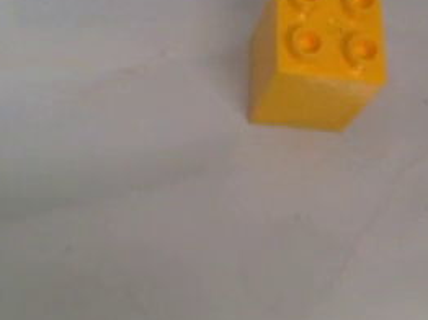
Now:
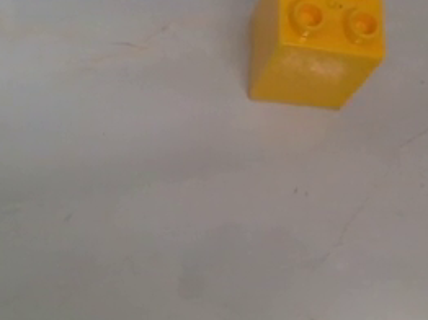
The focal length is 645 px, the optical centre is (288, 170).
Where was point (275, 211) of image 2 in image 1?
[277, 237]
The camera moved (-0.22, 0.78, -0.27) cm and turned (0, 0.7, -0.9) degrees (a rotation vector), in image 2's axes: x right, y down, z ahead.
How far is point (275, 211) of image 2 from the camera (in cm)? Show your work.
In image 1: (277, 237)
Lens distortion: small
Corrected for the turn = (277, 237) rotated by (0, -0.7, 0.9) degrees = (268, 237)
Disparity in y = 237 - 211 = 26 px
Pixels from centre = 237 - 170 = 67 px
Depth = (focal length * move down - pixels from centre * move ahead) / disparity = (645 * 0.78 - 67 * (-0.27)) / 26 = (503.1 - (-18.09)) / 26 = 521.19 / 26 = 20.0 cm
